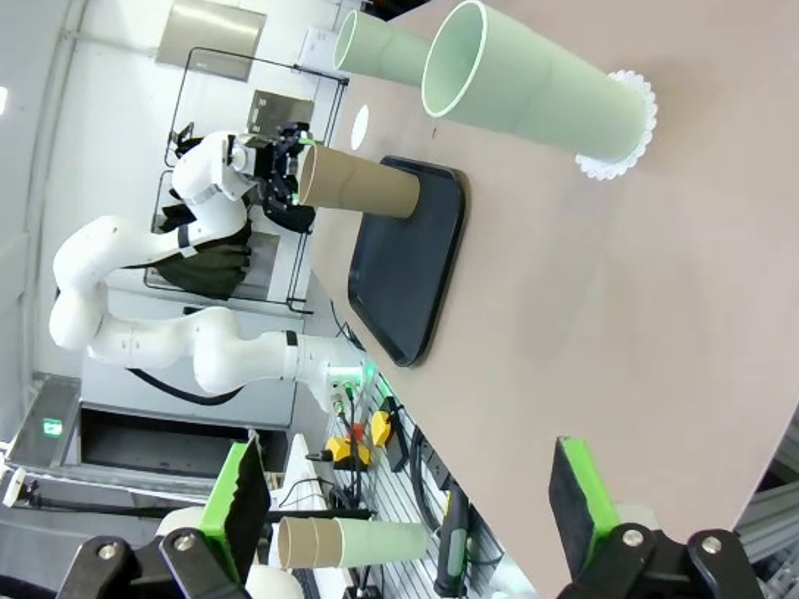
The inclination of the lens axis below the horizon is 24°.
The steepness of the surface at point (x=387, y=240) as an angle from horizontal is 0°.
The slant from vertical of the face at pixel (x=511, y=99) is 6°.
